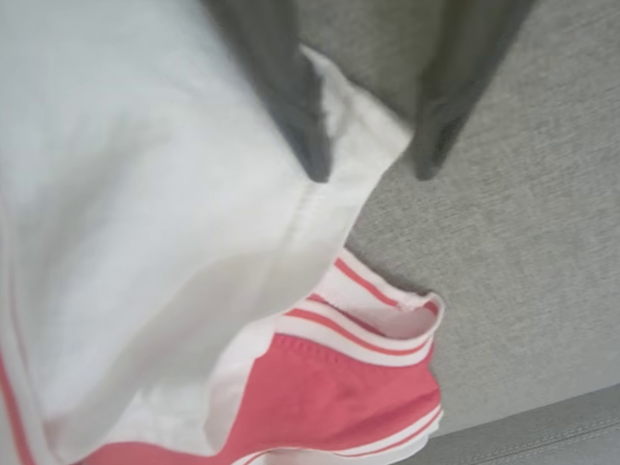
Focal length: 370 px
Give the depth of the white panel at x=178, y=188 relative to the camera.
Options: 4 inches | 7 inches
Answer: 4 inches
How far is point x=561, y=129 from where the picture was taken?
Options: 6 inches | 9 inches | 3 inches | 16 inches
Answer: 3 inches
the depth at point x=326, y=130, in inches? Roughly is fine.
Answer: 4 inches
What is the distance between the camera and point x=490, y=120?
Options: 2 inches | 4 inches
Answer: 4 inches
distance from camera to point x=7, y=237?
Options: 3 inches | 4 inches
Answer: 4 inches
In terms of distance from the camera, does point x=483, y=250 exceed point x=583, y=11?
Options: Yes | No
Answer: Yes
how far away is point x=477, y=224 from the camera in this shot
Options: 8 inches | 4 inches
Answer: 4 inches
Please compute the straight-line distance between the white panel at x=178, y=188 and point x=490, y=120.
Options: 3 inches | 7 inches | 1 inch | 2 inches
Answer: 3 inches
